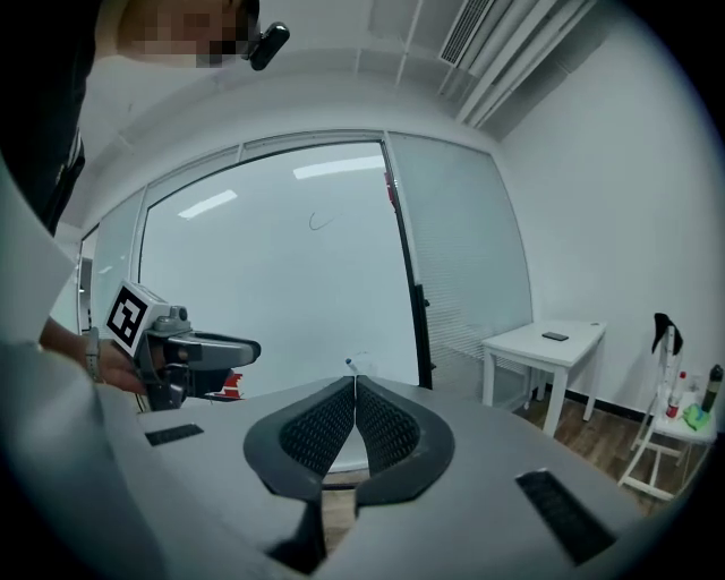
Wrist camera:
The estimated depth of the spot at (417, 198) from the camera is 109.3 cm.
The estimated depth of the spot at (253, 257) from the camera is 49.4 cm.
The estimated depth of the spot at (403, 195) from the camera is 108.5 cm.
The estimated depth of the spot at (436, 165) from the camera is 113.3 cm.
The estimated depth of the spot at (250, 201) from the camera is 50.4 cm.
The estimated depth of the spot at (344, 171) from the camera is 53.1 cm.
